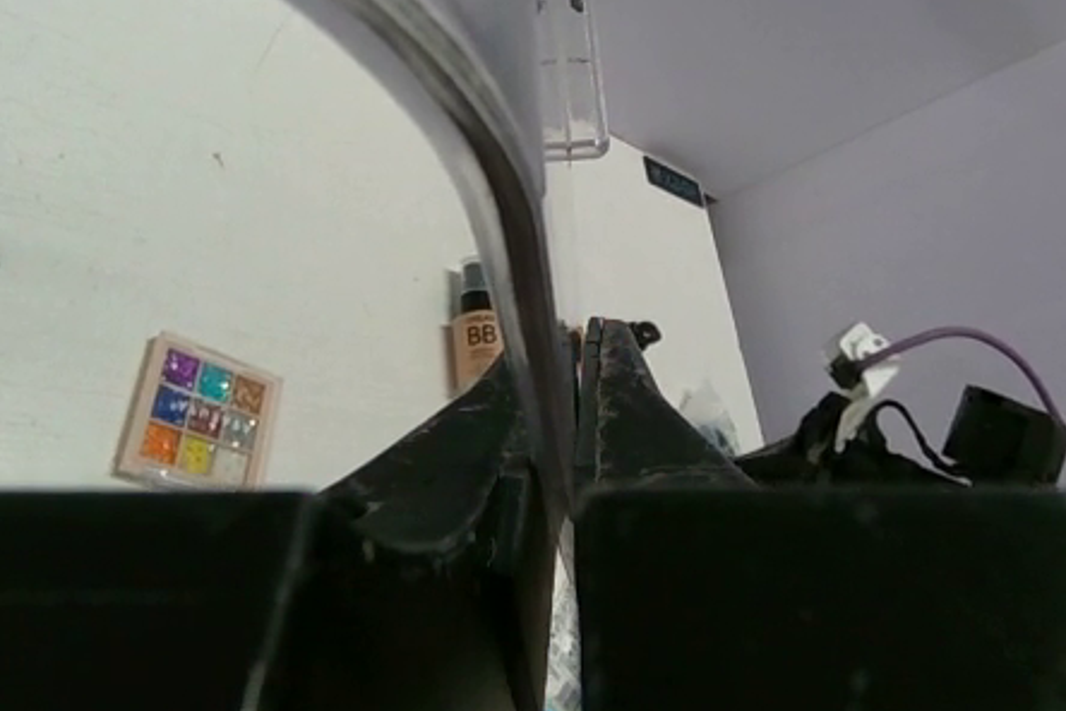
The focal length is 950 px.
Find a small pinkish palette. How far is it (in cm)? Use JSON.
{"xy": [200, 416], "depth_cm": 46.5}
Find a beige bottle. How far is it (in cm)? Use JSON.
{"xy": [476, 330], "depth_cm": 63.6}
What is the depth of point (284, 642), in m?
0.038
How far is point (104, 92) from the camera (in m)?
0.497
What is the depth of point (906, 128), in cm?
99.5
